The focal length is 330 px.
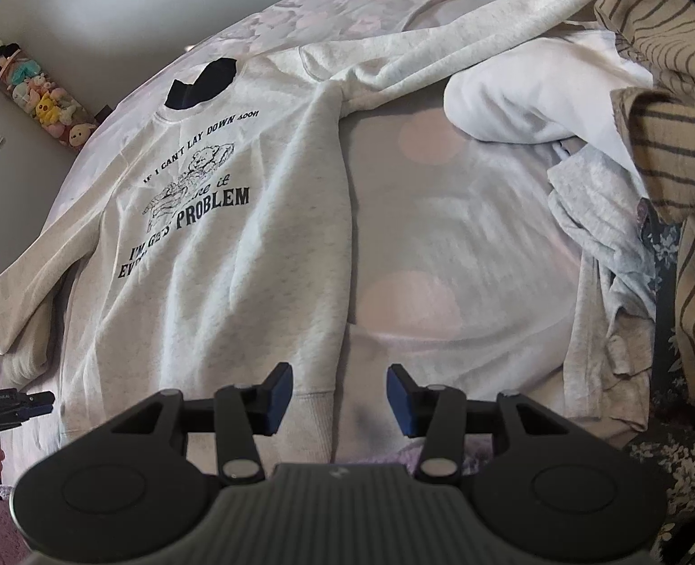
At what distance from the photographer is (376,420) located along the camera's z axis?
0.204 meters

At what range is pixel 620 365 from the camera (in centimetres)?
13.8

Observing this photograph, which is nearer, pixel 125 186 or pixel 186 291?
pixel 186 291

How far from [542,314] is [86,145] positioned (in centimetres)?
142.0

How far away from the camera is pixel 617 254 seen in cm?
14.8

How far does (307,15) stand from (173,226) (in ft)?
1.986

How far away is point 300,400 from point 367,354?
0.182ft

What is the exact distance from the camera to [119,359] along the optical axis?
0.932 feet

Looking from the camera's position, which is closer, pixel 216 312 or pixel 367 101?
pixel 216 312

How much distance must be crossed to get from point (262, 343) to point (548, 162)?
0.273 metres

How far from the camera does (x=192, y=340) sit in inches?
9.54

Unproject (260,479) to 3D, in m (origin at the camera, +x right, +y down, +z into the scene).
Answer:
(-0.016, 0.036, 0.053)

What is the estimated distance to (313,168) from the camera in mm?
275

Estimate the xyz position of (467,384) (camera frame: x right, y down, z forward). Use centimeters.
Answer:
(7.4, 6.2, 19.0)

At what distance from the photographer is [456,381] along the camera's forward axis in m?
0.194

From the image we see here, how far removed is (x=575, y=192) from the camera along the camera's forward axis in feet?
0.609

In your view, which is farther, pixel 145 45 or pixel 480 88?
pixel 145 45

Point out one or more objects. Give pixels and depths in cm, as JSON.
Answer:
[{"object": "grey printed sweatshirt", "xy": [221, 258], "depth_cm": 27.2}, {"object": "bed", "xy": [437, 222], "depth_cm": 25.0}]
